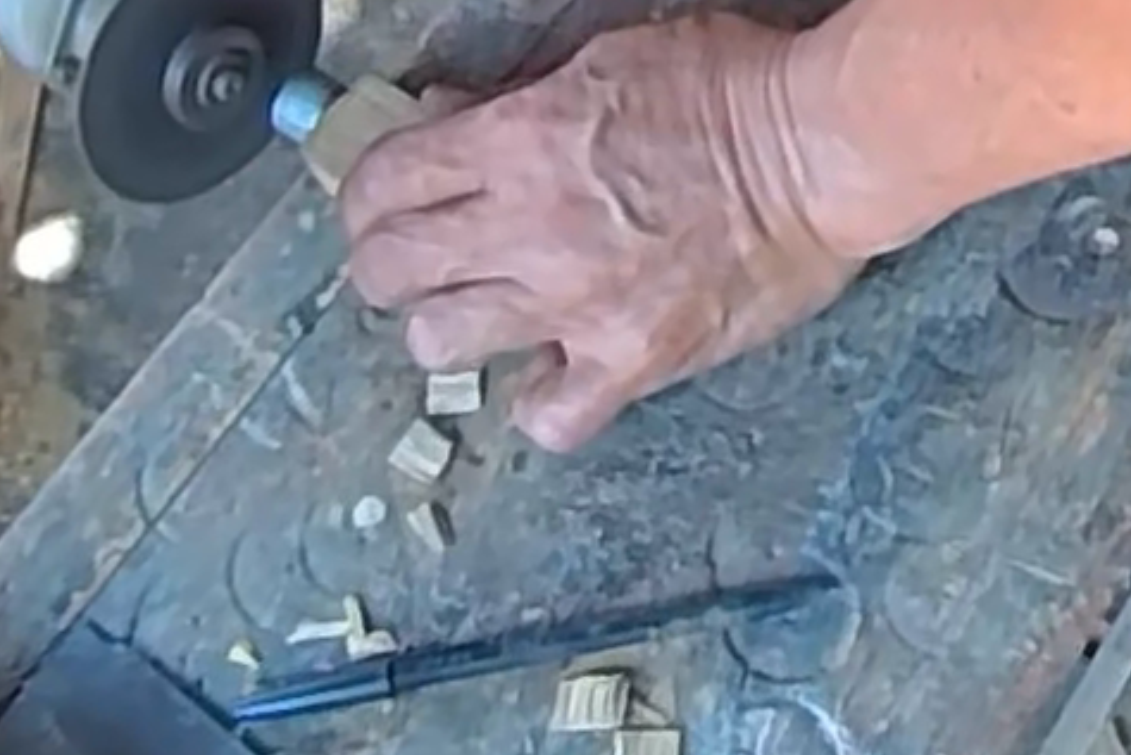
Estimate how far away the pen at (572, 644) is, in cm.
42.6
